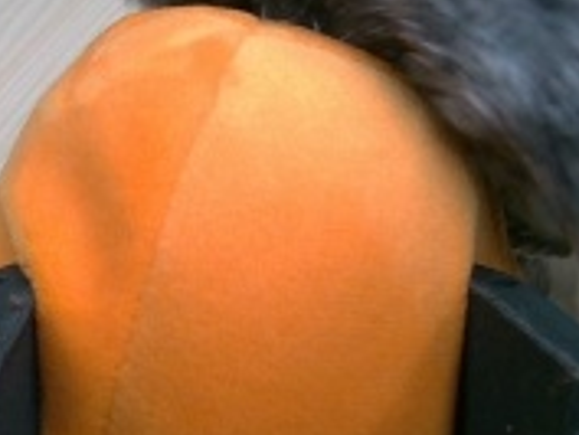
Depth of the spot at 384,53 from the viewer? No need to be exact. Spell it out.
ten centimetres

Work out how far the spot at 384,53 is from the spot at 220,325. No need to be exact. Spell it out.
four centimetres

Guess how far the orange plush at pixel 246,312 is from the lens. No need to be exact. Spell it out.
eight centimetres

Going by depth from the camera, is the spot at 469,358 the nearer one relative to the spot at 551,273? Return a boolean.
true

